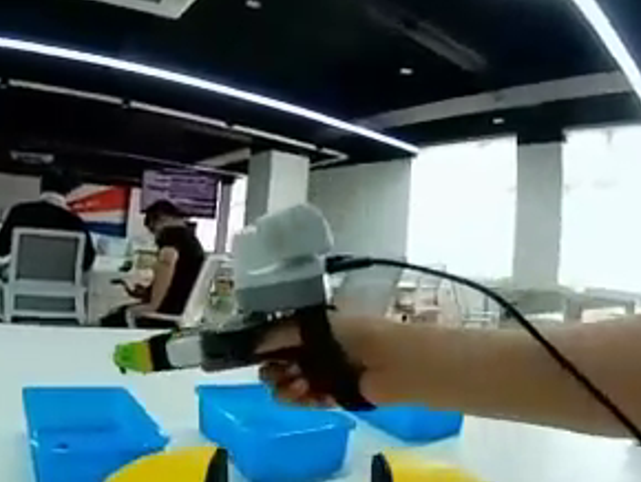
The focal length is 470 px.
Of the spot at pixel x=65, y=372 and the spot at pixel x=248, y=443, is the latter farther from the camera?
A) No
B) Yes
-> A
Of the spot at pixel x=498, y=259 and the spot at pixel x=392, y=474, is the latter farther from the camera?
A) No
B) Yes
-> A
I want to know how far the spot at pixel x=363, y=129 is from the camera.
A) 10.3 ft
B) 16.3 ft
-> B
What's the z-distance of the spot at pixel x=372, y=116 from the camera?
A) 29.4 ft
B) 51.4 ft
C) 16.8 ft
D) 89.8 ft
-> C
